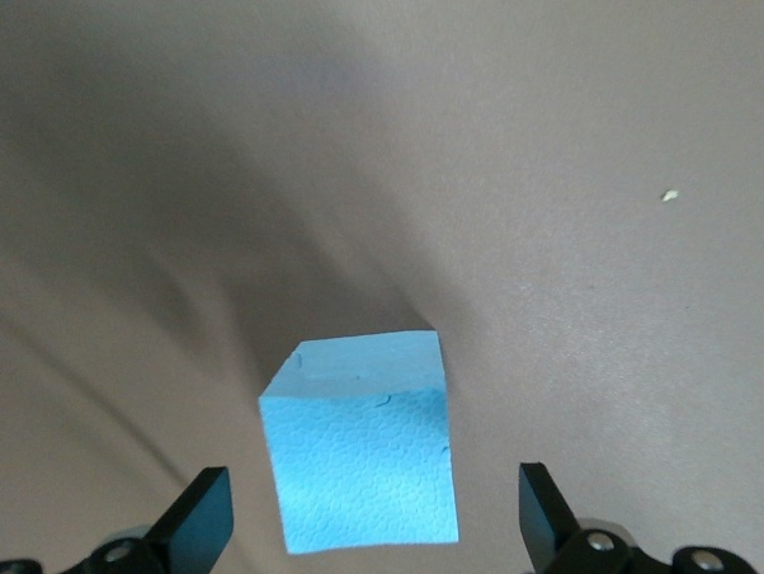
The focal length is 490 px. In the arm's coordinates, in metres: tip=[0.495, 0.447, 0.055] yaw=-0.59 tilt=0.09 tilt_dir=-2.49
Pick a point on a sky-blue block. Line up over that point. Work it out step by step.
Sky-blue block: at (353, 409)
Going straight down, the gripper lands at: (376, 485)
Gap right in the picture ≈ -0.006 m
Gap up in the picture ≈ 0.029 m
Picture right, in the arm's axes = (cos(yaw), sin(yaw)) = (cos(-0.59), sin(-0.59)) = (0.831, -0.556)
Picture up, in the arm's axes = (-sin(yaw), cos(yaw)) = (0.556, 0.831)
Move = gap right × picture right + gap up × picture up = -0.006 × (0.831, -0.556) + 0.029 × (0.556, 0.831) = (0.011, 0.027) m
Target = tip + move = (0.495, 0.447) + (0.011, 0.027) = (0.506, 0.474) m
Length of the move = √(0.011² + 0.027²) = 0.029 m
Lined up already (within 0.02 m)? 0.029 ≥ 0.02, so no
